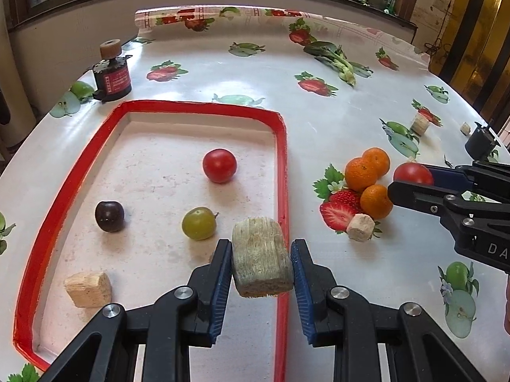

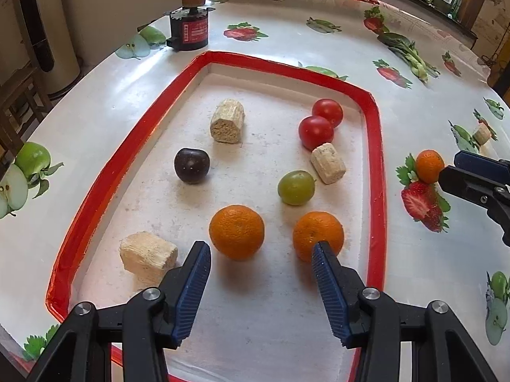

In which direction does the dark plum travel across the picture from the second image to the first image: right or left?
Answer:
Left
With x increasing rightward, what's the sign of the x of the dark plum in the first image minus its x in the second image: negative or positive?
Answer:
Negative
